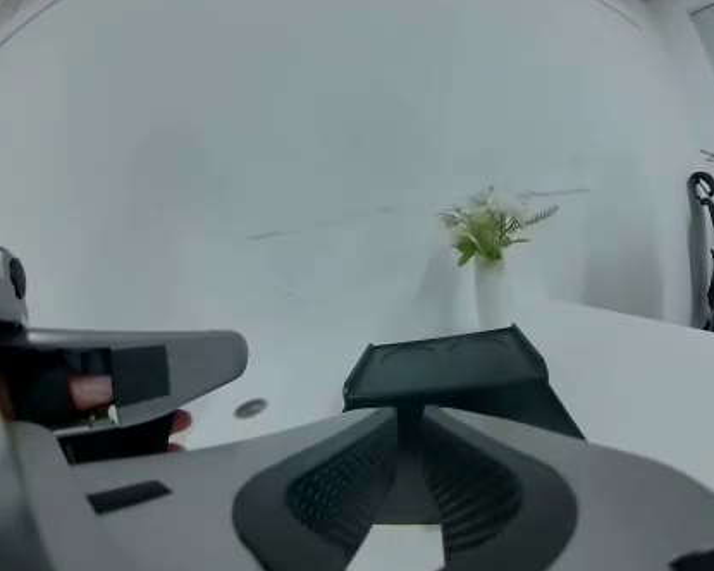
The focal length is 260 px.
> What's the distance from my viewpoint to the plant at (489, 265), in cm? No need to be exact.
42
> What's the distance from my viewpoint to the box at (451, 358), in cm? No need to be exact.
32
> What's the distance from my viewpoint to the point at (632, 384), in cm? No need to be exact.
22
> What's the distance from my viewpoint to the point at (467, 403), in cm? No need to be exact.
25
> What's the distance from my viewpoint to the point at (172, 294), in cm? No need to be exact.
49
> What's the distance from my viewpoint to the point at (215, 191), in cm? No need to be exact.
48
